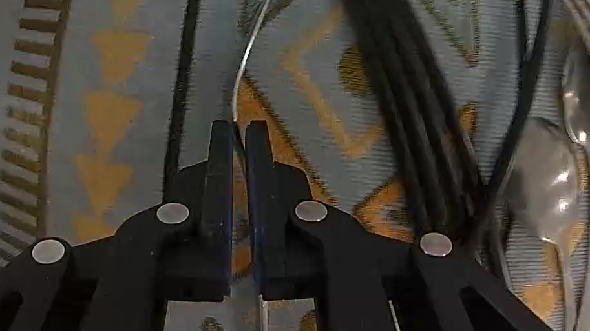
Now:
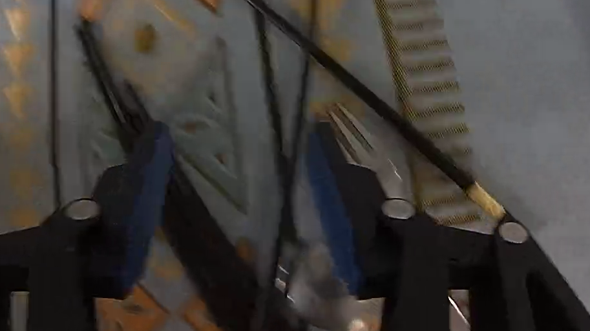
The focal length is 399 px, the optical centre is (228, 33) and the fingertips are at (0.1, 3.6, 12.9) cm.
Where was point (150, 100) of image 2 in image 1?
out of view
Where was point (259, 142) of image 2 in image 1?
out of view
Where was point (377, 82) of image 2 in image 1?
out of view
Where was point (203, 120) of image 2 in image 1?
out of view
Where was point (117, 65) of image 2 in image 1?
out of view
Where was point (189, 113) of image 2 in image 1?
out of view
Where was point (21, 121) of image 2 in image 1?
out of view
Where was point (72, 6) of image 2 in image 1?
out of view
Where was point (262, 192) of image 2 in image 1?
[497, 48]
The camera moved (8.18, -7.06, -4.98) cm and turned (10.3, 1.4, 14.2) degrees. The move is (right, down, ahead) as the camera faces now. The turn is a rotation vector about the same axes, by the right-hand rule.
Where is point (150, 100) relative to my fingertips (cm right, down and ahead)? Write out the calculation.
Match in image 1: out of view, so can't triangulate
Estimated depth: about 20.4 cm
Right of the camera = (x - centre x) * depth / focal length = (150 - 228) * 20.4 / 399 = -4.0 cm
Down from the camera = (y - centre y) * depth / focal length = (100 - 33) * 20.4 / 399 = 3.4 cm
From the fingertips = (right, down, depth) - fingertips = (-4.0, 3.4, 20.4) - (0.1, 3.6, 12.9) = (-4.1, -0.2, 7.5) cm
Between the fingers? no
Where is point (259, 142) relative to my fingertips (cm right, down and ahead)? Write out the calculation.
Match in image 1: out of view, so can't triangulate
Estimated depth: about 18.2 cm
Right of the camera = (x - centre x) * depth / focal length = (259 - 228) * 18.2 / 399 = 1.4 cm
Down from the camera = (y - centre y) * depth / focal length = (142 - 33) * 18.2 / 399 = 5.0 cm
From the fingertips = (right, down, depth) - fingertips = (1.4, 5.0, 18.2) - (0.1, 3.6, 12.9) = (1.3, 1.4, 5.3) cm
Between the fingers? no
